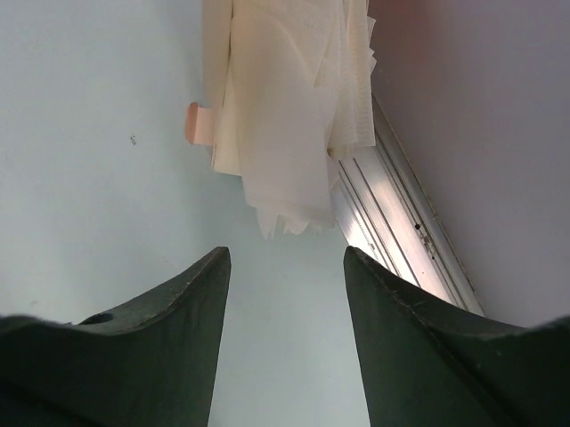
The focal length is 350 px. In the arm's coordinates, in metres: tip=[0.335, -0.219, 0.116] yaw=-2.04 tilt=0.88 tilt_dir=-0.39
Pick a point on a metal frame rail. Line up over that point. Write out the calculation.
Metal frame rail: pixel (393, 227)
Going straight down, the gripper lands at: (302, 235)
Offset right in the image ~ 0.071 m
Offset up in the image ~ 0.004 m
Image right, in the arm's axes = (cos(yaw), sin(yaw)) = (cos(-2.04), sin(-2.04)) = (-0.452, -0.892)
Image up, in the arm's axes = (-sin(yaw), cos(yaw)) = (0.892, -0.452)
Move = offset right * image right + offset up * image up = 0.071 * (-0.452, -0.892) + 0.004 * (0.892, -0.452) = (-0.029, -0.065) m
New position = tip + move = (0.335, -0.219) + (-0.029, -0.065) = (0.306, -0.284) m
Distance to move = sqrt((-0.029)**2 + (-0.065)**2) = 0.071 m
Lined up before moving (within 0.02 m)? 0.071 >= 0.02, so no
